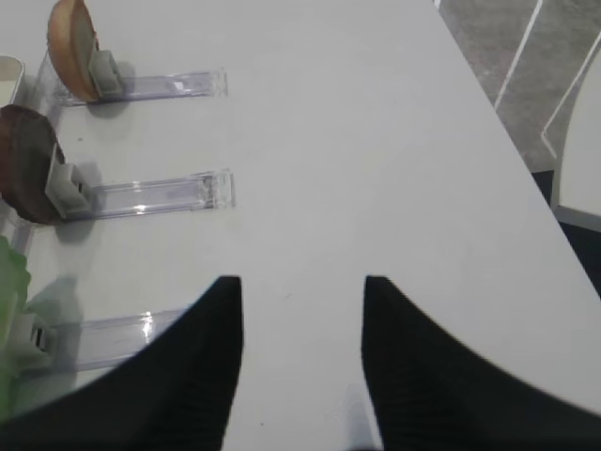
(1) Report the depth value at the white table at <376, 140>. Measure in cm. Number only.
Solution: 44.3
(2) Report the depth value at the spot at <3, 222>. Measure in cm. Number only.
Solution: 38.3
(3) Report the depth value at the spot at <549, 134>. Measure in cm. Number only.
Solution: 157.6
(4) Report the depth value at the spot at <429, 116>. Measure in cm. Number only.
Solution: 46.3
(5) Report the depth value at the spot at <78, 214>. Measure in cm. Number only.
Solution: 38.7
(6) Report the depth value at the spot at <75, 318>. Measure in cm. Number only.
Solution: 33.6
